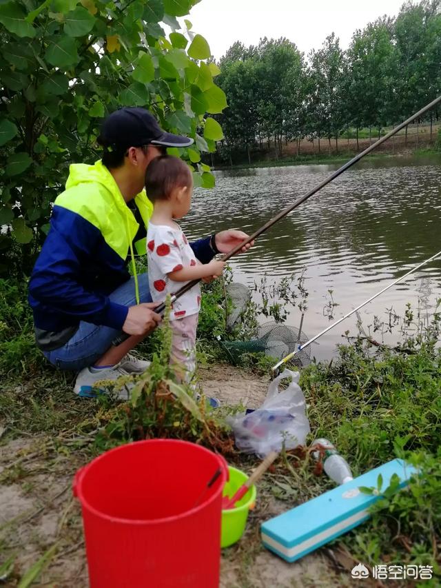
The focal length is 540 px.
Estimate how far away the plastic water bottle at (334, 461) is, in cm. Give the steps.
Edge pixels: (317, 439), (345, 483)
True size: about 21.2 cm
Size in the image = sqrt((345 - 317)^2 + (483 - 439)^2) = 52 px
Distance = focal length * true size / size in the image = 540 * 21.2 / 52 = 220.2 cm
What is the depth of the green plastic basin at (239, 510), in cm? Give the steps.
Edge pixels: (242, 471), (223, 549)
True size: about 25.8 cm
Size in the image = sqrt((242 - 223)^2 + (549 - 471)^2) = 80 px
Distance = focal length * true size / size in the image = 540 * 25.8 / 80 = 174.2 cm
